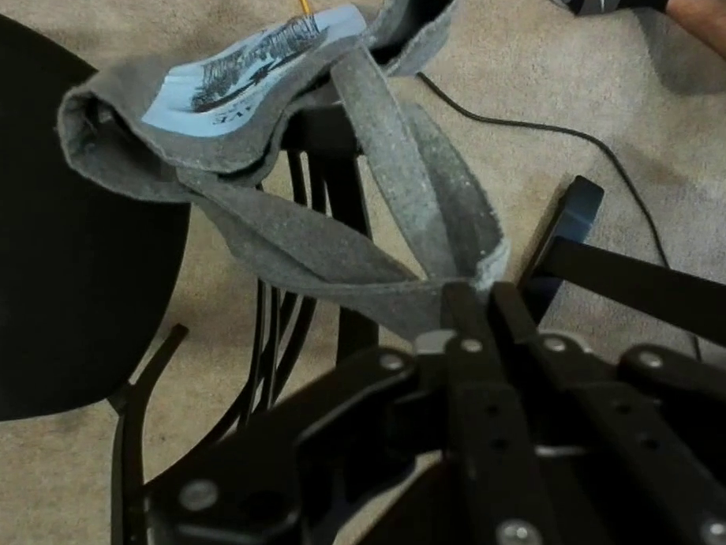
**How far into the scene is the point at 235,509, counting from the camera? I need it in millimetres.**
About 84 mm from the camera.

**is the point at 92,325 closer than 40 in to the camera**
yes

